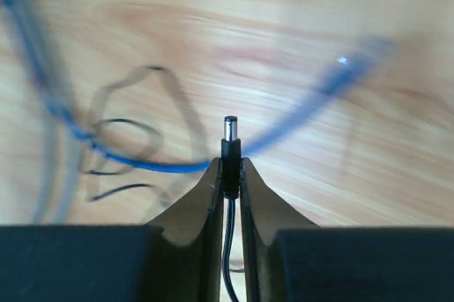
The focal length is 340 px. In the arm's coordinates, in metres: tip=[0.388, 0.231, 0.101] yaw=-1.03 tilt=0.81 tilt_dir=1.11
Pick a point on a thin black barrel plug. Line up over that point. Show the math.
Thin black barrel plug: pixel (230, 145)
Where the gripper would land: (299, 130)
Error right in the picture ≈ 0.008 m, ignoring height (the point only appears left of the landing spot because of the viewpoint)
Error up in the picture ≈ 0.016 m, ignoring height (the point only appears below the landing spot because of the viewpoint)
Picture right, in the arm's axes = (cos(yaw), sin(yaw)) = (cos(-1.03), sin(-1.03)) = (0.515, -0.857)
Picture up, in the arm's axes = (-sin(yaw), cos(yaw)) = (0.857, 0.515)
Move = error right × picture right + error up × picture up = 0.008 × (0.515, -0.857) + 0.016 × (0.857, 0.515) = (0.018, 0.001) m
Target = tip + move = (0.388, 0.231) + (0.018, 0.001) = (0.406, 0.232) m
Distance to move = √(0.018² + 0.001²) = 0.018 m
Lined up to begin with (within 0.02 m)? 0.018 < 0.02, so yes
